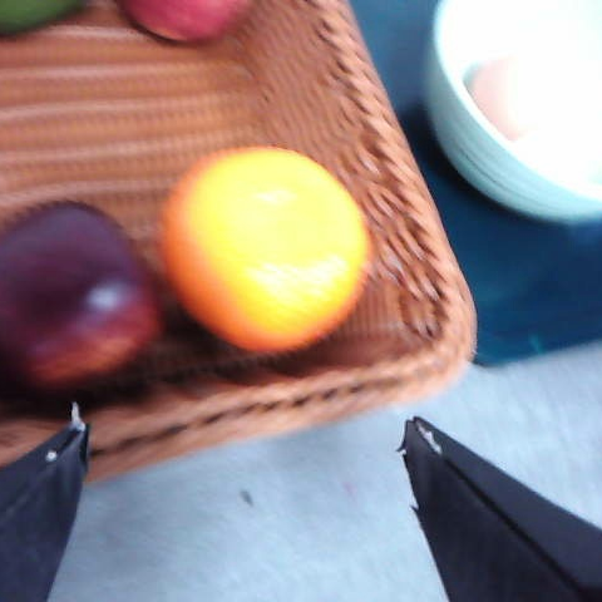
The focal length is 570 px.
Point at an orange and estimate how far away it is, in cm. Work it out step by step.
Position in the image: (266, 243)
Edge pixels: (195, 316), (332, 178)
Size in the image = √((332 - 195)² + (316 - 178)²) = 194 px
True size ≈ 7.0 cm
Depth = focal length · true size / size in the image = 570 · 7.0 / 194 = 20.6 cm
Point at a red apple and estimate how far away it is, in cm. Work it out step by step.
Position in the image: (59, 306)
Edge pixels: (6, 229), (103, 374)
Size in the image = √((103 - 6)² + (374 - 229)²) = 174 px
True size ≈ 5.4 cm
Depth = focal length · true size / size in the image = 570 · 5.4 / 174 = 17.7 cm
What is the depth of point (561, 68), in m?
0.33
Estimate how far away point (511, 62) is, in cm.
32.2
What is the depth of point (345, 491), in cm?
23.5
